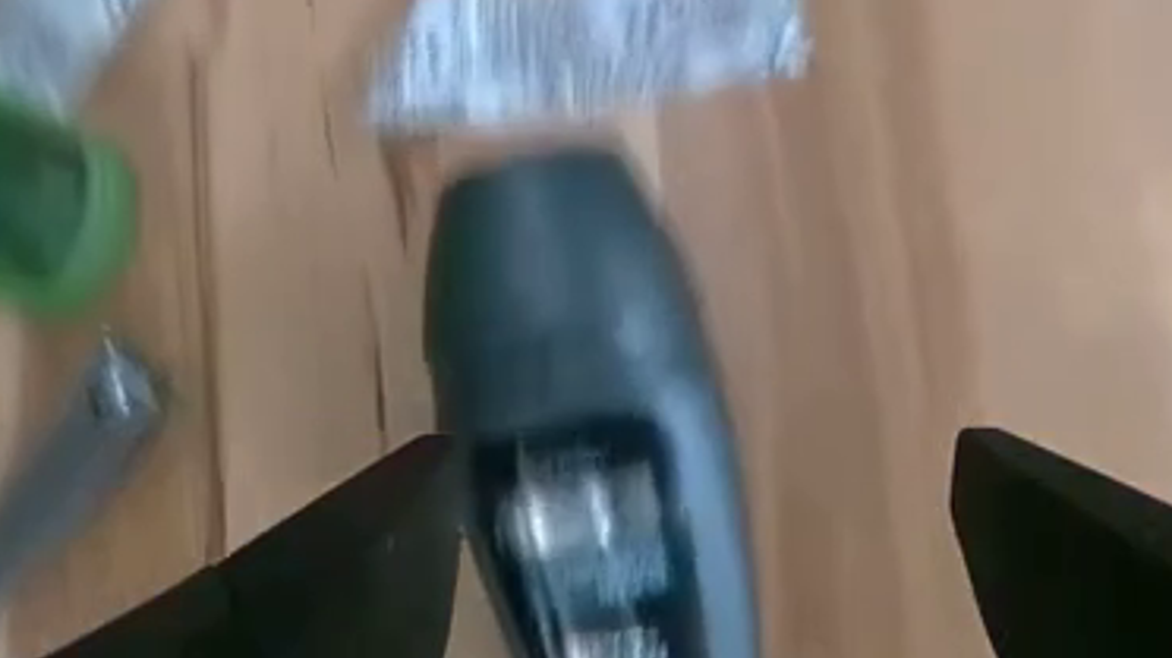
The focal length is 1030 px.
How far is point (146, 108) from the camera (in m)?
0.211
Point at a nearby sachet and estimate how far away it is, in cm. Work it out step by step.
Pixel: (590, 33)
Endpoints: (378, 68), (802, 7)
Span in the image = √((802 - 378)² + (68 - 7)²) = 428 px
Physical span ≈ 8.5 cm
Distance from the camera = focal length · physical span / span in the image = 1030 · 8.5 / 428 = 20.5 cm
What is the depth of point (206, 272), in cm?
20.4
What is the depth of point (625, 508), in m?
0.146
